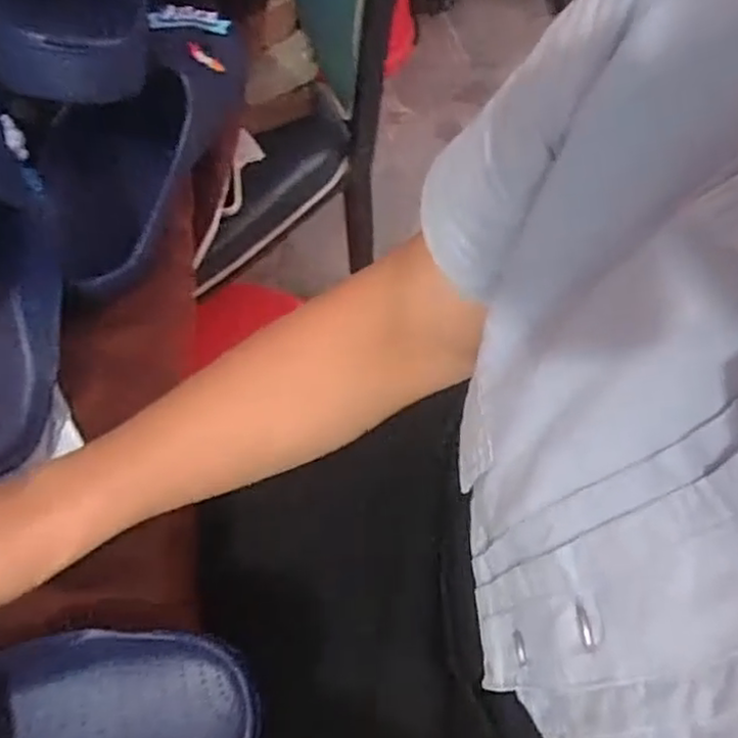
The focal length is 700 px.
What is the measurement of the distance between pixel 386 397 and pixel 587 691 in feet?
0.68

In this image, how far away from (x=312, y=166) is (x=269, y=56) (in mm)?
138

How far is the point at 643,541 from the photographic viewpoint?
0.23 m

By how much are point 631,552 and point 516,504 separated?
54 mm

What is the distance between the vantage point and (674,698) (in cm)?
22.0

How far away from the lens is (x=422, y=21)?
147.4 centimetres

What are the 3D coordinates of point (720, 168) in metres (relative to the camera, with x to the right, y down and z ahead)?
(0.101, -0.058, 0.185)

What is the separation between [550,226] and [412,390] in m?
0.20

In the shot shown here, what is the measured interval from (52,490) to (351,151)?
0.58m

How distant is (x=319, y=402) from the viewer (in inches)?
16.16

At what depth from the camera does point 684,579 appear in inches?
8.67

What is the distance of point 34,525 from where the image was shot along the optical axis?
381mm

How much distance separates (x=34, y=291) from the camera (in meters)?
0.46

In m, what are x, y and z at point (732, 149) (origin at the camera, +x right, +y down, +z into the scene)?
(0.103, -0.062, 0.182)

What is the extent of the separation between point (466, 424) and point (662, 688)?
140 millimetres

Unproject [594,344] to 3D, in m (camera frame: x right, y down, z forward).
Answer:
(0.079, -0.009, 0.231)

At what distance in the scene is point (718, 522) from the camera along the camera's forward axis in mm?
209

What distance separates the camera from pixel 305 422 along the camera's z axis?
0.41 metres
